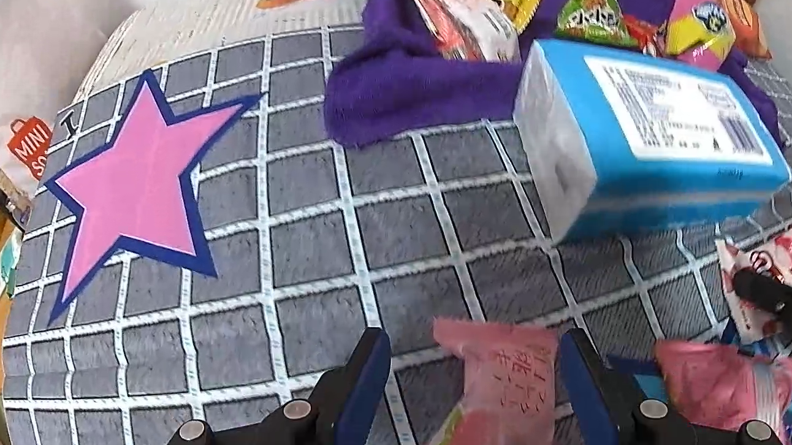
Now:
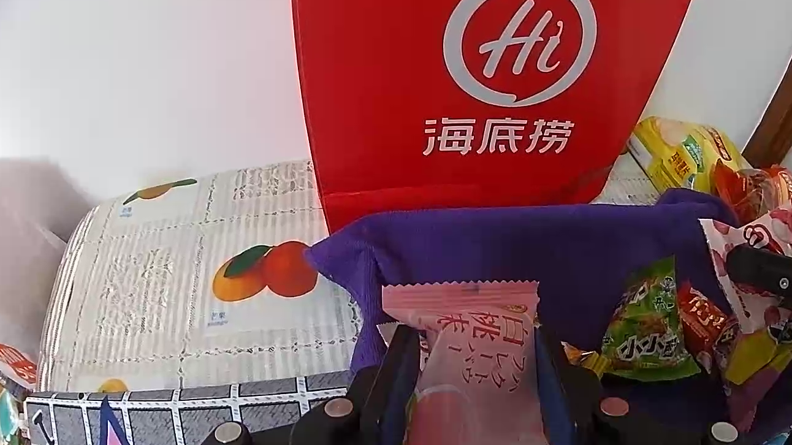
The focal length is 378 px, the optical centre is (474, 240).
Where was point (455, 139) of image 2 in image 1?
out of view
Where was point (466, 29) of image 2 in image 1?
out of view
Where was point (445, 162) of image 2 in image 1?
out of view
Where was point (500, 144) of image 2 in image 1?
out of view
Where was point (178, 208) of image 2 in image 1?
out of view
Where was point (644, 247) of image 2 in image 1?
out of view
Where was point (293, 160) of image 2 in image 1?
out of view
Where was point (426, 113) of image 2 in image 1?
out of view
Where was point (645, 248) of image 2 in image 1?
out of view
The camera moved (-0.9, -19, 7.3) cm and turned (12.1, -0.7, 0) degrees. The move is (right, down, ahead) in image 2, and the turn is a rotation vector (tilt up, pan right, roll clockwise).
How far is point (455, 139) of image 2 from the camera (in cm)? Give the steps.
In image 1: out of view, so can't triangulate
Estimated depth ≈ 21.9 cm
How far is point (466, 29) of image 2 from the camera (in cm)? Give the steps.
In image 1: out of view, so can't triangulate
Estimated depth ≈ 16.1 cm
